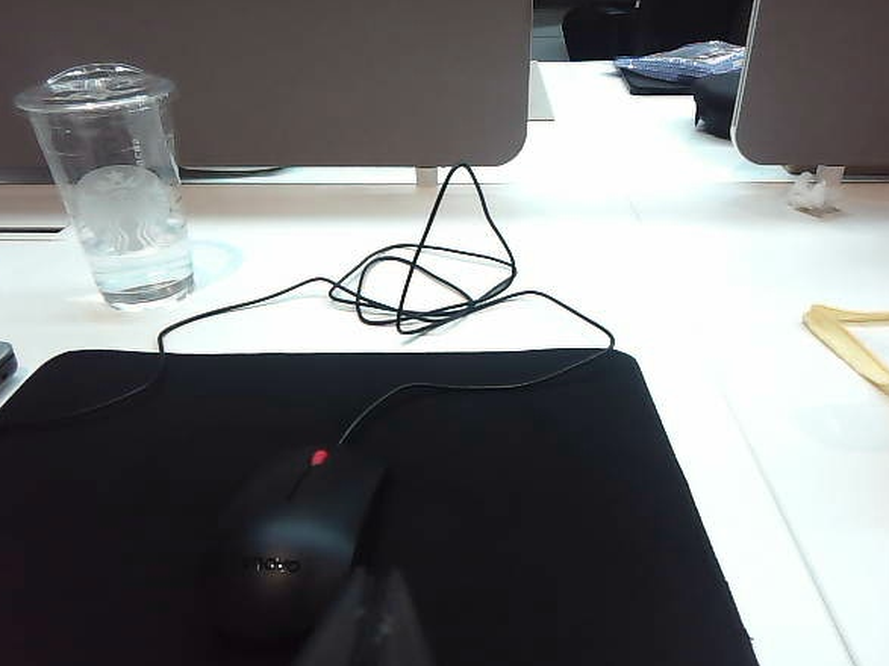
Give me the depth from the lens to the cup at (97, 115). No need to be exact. It's roughly 42 centimeters from the lens.
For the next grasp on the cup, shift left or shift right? Left, I think.
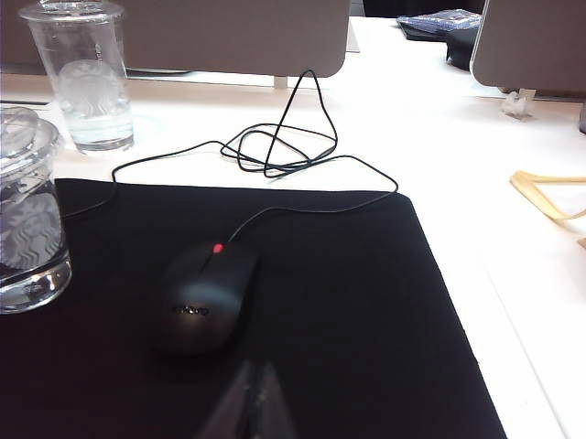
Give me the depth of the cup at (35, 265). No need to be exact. It's roughly 26 centimeters from the lens.
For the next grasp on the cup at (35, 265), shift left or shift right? Left, I think.
